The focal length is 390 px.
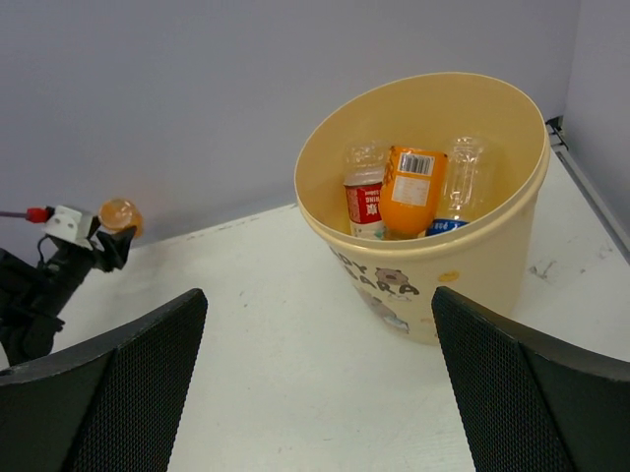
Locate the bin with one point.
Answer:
[464, 275]

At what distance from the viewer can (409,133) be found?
46.8 cm

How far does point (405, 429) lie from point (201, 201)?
0.559 m

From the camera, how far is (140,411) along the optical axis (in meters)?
0.093

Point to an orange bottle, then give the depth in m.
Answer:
[409, 192], 0.394 m

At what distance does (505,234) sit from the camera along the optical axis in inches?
12.43

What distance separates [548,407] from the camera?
76mm

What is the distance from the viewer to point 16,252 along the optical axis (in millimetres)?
887

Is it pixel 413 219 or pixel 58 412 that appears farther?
pixel 413 219

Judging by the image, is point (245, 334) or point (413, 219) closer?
point (413, 219)

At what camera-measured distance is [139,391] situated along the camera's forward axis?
93 mm

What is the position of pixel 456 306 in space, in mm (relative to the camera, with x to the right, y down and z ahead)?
(43, 21, 126)

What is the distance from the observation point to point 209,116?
63.2 centimetres

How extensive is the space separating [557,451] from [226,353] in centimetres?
56.6

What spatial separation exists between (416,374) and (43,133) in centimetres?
70.4

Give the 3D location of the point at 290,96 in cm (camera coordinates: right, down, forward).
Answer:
(-5.1, -23.0, 61.1)

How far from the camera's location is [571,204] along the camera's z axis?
0.546 metres

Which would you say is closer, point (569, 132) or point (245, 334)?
point (245, 334)

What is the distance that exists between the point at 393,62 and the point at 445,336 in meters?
0.538
